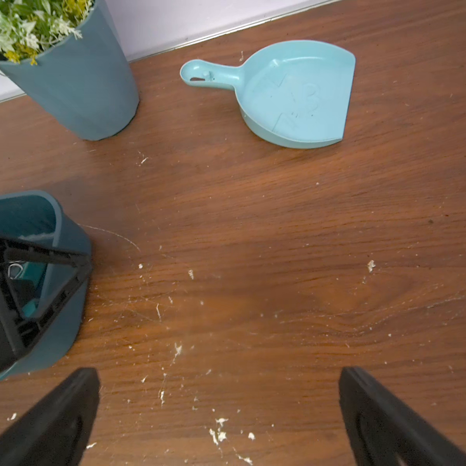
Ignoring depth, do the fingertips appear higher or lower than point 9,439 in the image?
higher
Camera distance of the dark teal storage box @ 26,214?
~11.2 inches
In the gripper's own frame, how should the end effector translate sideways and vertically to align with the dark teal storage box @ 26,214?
7.8 inches to the left, 0.8 inches down
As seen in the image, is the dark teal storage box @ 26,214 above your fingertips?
yes
